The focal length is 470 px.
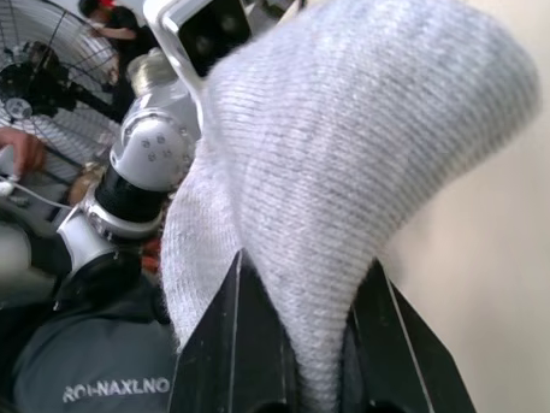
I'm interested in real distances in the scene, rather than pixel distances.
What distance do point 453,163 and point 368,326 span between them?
0.025 metres

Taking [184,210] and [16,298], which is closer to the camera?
[184,210]

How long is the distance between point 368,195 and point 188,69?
21.3 centimetres

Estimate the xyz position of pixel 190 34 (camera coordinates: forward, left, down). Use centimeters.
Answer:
(24.0, 4.3, -8.8)

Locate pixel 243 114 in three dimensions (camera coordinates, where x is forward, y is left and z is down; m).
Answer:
(0.072, 0.005, -0.014)

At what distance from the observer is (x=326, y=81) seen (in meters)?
0.063

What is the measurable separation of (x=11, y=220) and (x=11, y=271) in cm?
4.1

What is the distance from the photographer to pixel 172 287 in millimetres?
116

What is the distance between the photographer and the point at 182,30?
0.236m

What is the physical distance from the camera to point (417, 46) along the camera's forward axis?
0.198 feet

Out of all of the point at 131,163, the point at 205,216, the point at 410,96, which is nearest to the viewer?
the point at 410,96

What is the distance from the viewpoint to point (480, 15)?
62 mm

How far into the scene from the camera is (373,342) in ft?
0.194

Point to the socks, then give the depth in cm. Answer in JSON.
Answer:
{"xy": [344, 152], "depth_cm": 6.0}

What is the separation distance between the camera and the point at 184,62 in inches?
9.86

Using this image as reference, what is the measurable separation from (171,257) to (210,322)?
5.8 cm

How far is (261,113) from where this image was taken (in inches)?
2.72

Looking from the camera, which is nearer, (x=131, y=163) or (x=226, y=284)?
(x=226, y=284)
